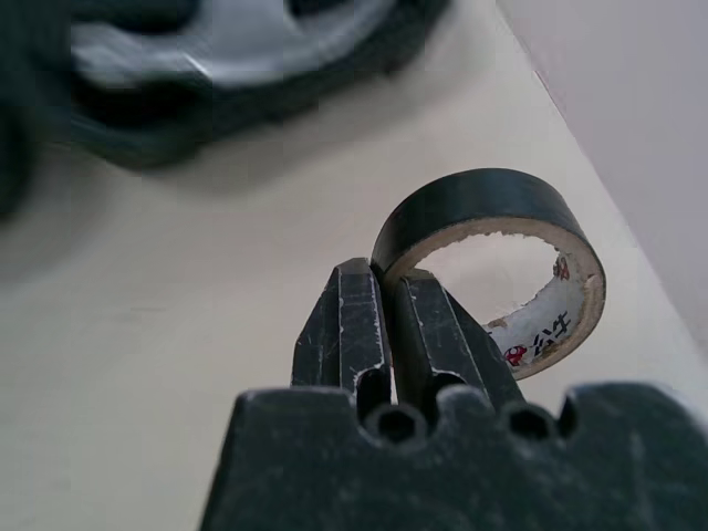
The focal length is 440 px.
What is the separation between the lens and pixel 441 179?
0.313 ft

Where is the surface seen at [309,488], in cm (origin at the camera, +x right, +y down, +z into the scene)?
(-0.5, 2.5, 4.7)

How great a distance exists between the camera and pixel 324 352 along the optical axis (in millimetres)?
68

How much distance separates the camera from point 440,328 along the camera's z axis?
0.237 ft

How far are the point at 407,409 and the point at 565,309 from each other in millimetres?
61

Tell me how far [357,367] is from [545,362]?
66 millimetres

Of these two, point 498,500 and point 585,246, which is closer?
point 498,500

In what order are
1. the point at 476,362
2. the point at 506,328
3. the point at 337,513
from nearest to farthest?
the point at 337,513 → the point at 476,362 → the point at 506,328

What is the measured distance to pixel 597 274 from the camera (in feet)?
0.298

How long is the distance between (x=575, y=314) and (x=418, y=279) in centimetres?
4.0

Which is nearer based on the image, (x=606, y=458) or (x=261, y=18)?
(x=606, y=458)

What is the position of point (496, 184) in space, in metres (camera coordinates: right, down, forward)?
(0.029, -0.016, 0.090)

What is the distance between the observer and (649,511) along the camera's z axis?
4.5 cm

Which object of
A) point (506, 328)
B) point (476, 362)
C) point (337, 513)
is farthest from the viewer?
point (506, 328)

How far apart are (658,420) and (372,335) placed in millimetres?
39

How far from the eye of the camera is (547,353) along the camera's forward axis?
0.108 meters

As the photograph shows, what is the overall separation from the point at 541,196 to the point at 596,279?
0.070 ft

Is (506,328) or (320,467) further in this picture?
(506,328)

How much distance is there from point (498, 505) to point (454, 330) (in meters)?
0.030

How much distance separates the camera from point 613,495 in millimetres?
47

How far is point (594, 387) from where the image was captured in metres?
0.061

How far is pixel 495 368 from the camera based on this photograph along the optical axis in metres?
0.066

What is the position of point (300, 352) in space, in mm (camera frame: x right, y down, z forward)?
(-9, 15, 70)
